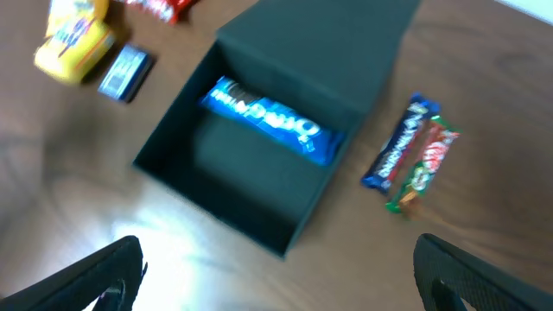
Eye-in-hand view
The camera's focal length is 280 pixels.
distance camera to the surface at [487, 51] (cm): 40.3
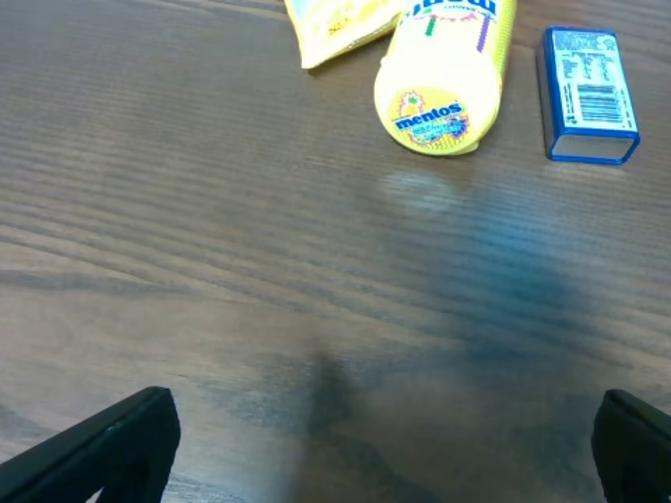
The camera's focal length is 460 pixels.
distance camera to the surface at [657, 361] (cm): 16.8
